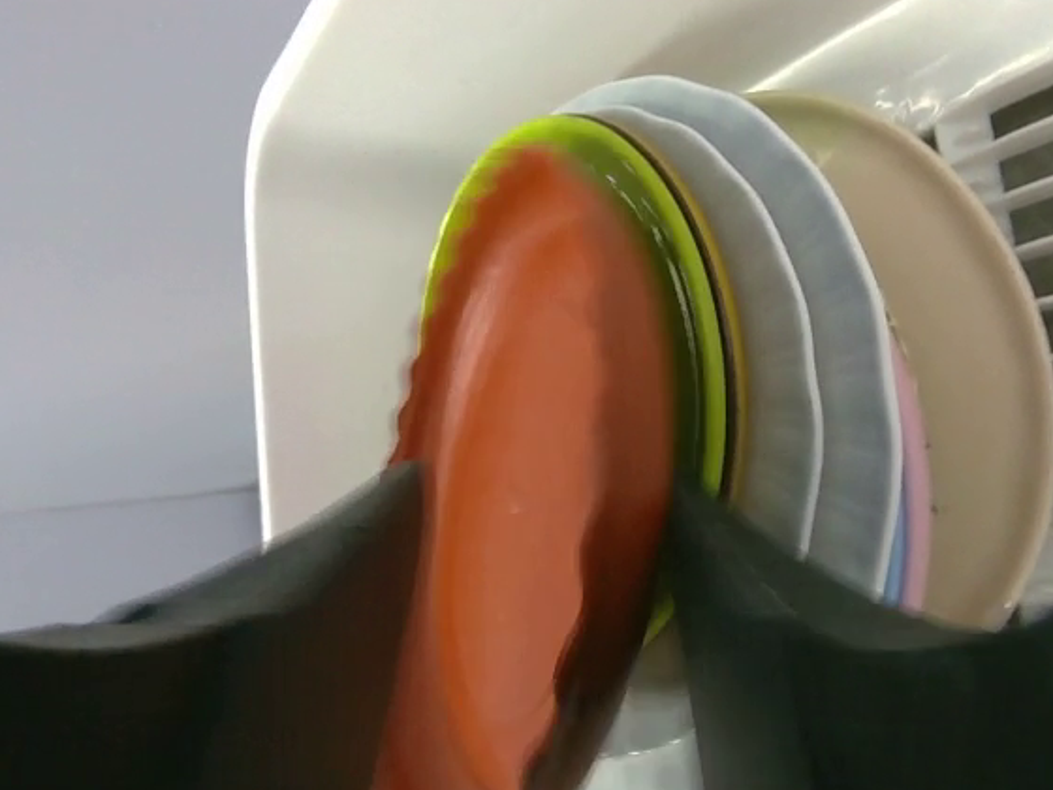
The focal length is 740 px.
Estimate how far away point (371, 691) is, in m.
0.114
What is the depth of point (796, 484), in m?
0.149
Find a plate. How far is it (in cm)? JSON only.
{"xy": [956, 288], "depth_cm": 19.1}
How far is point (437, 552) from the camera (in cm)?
16.3
